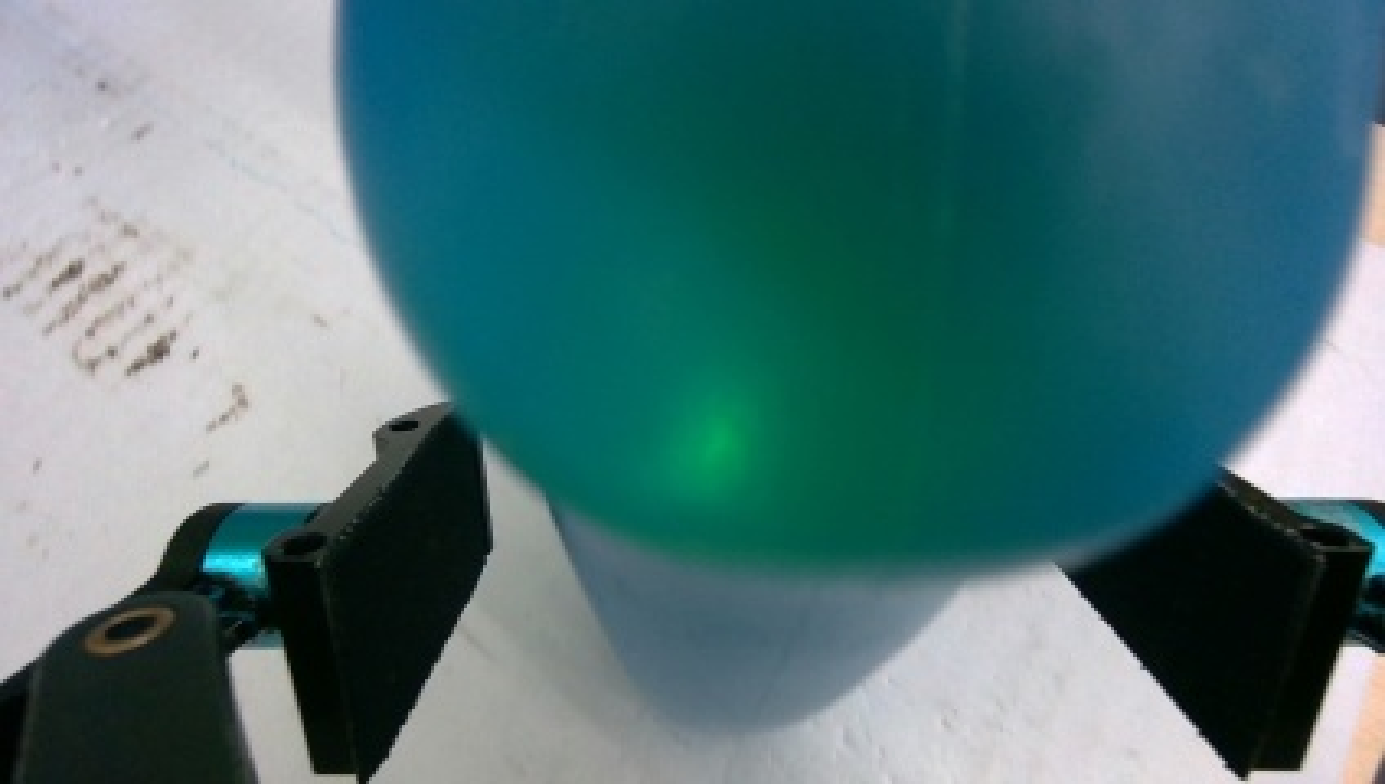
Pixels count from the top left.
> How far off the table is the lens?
Approximately 18.3 cm.
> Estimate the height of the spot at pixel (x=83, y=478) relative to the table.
Approximately 0.0 cm.
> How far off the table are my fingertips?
Approximately 8.0 cm.
